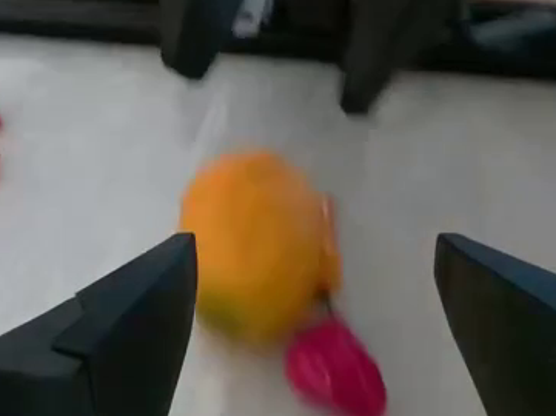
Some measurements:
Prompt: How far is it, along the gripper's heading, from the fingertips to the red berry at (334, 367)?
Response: Roughly 3.7 cm.

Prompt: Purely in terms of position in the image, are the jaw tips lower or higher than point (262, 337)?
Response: The jaw tips are higher in the image.

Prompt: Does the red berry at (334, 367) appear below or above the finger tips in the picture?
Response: The red berry at (334, 367) appears below the finger tips in the picture.

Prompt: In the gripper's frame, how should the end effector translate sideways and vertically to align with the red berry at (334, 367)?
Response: Move 1.0 cm right and 6.0 cm down.

